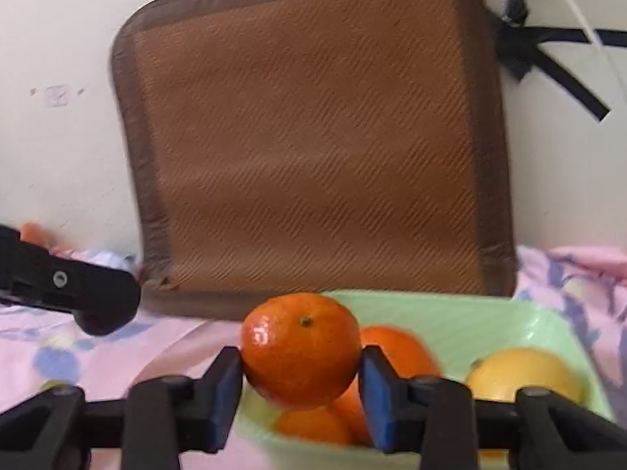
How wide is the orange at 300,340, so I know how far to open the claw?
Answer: roughly 3.2 cm
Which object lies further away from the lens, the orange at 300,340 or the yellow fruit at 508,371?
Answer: the yellow fruit
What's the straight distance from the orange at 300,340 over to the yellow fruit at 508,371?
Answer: roughly 13.5 cm
